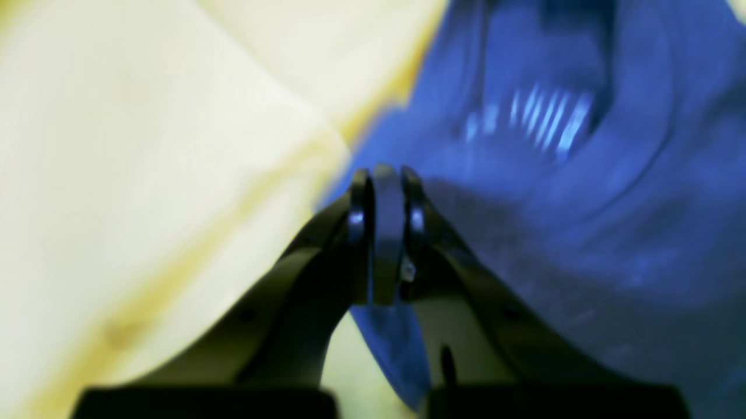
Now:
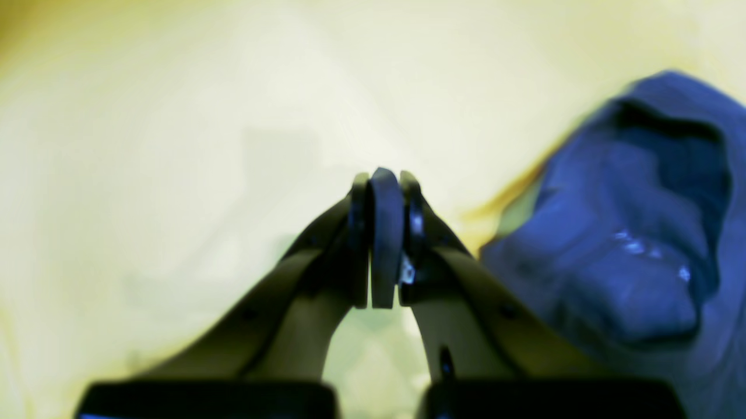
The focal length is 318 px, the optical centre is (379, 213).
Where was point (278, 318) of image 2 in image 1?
on the gripper
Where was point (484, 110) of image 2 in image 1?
[368, 38]
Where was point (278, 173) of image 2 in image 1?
[164, 152]
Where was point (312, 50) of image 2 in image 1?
[176, 25]
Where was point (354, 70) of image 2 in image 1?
[224, 34]
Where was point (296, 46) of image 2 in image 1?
[159, 26]
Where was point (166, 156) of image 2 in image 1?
[39, 163]
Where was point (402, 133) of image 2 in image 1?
[287, 81]
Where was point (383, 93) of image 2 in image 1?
[260, 48]
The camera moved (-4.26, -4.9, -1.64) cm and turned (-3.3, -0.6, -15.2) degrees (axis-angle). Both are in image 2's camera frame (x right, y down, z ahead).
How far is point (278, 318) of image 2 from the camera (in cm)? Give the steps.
In image 1: it moves with the camera, so can't triangulate
Estimated depth ≈ 6.1 cm
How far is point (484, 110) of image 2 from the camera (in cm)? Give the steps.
In image 1: (368, 38)
Lens distortion: small
Corrected for the turn = (368, 38) rotated by (3.3, 0.6, 15.2) degrees = (421, 17)
Parallax in y = 17 − 110 = -93 px
Pixels from centre = 17 − 213 = -196 px
Depth = (focal length × move down − pixels from centre × move ahead) / parallax = (318 × (-4.9) − (-196) × (-1.64)) / (-93) = (-1558.2 − 321.44) / (-93) = -1879.64 / (-93) = 20.2 cm
